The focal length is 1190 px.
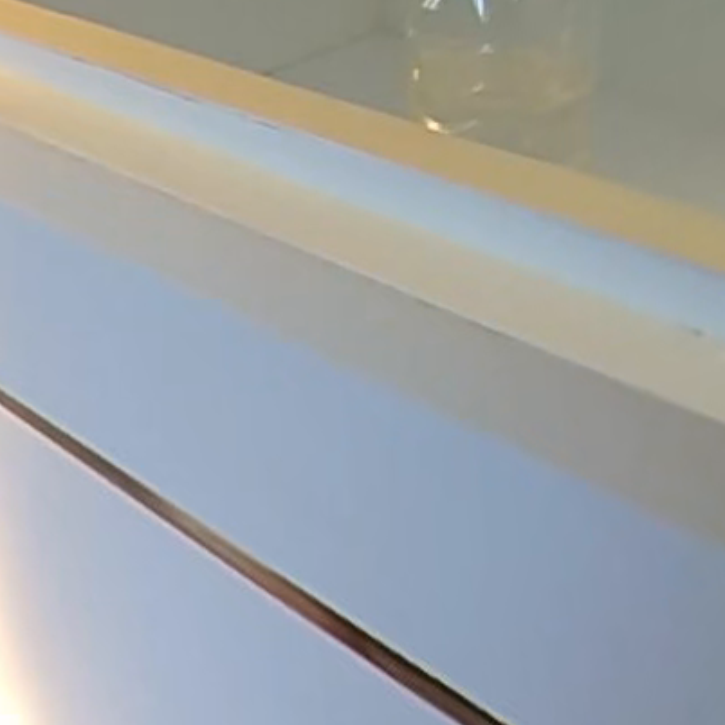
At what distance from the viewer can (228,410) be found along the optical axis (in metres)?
0.411

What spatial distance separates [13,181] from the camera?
32.1 cm

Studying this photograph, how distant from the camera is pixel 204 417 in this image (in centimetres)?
42.0

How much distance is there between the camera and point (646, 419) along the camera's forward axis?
0.658ft

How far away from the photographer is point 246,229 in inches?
10.11
